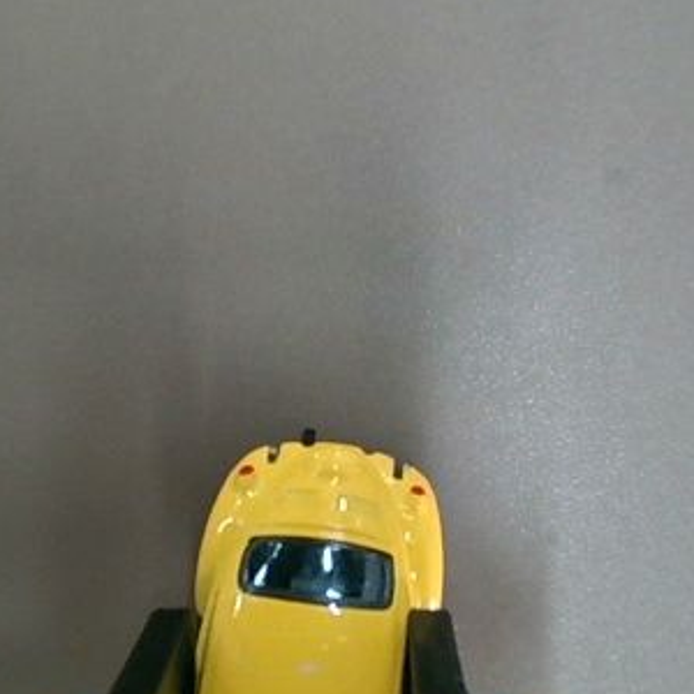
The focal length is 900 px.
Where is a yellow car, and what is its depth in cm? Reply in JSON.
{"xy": [318, 558], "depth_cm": 14.5}
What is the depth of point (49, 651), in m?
0.178
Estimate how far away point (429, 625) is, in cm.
15.0
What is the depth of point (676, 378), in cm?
18.3
